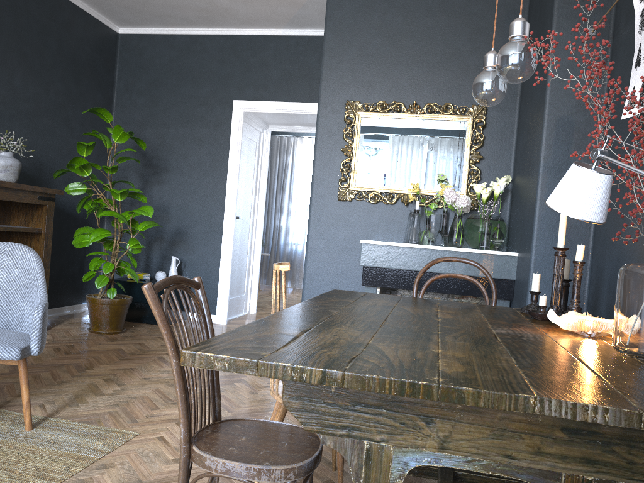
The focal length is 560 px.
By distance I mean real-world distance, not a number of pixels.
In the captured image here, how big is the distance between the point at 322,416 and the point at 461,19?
3.73 m

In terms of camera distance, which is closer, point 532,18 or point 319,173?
point 532,18

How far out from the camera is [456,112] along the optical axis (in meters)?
4.11

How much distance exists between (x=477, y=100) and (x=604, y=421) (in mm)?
1168

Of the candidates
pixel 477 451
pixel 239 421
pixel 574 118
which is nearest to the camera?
pixel 477 451

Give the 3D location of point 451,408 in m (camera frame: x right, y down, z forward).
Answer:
(0.26, 0.32, 1.12)

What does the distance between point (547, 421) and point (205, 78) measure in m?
5.36

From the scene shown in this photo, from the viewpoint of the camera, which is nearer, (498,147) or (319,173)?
(498,147)

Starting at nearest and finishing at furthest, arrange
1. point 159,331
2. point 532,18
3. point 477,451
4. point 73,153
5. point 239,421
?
point 477,451, point 239,421, point 532,18, point 159,331, point 73,153

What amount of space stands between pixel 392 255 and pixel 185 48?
356 cm

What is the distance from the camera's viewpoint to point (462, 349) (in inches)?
51.5

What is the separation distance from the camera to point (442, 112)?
13.5 feet

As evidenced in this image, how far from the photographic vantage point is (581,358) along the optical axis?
133 cm

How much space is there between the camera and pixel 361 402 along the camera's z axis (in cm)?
116

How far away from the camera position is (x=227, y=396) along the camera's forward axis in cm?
322

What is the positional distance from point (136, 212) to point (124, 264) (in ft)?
1.57

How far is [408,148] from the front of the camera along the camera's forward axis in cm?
418

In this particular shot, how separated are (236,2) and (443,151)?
2.40m

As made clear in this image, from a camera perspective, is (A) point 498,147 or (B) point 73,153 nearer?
(A) point 498,147

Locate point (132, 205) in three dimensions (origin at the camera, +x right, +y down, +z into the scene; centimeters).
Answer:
(-201, -47, 592)

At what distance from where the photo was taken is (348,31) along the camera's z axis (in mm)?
4292

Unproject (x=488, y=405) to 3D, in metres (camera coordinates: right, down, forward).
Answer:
(0.28, 0.26, 0.94)

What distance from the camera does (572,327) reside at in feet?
5.42
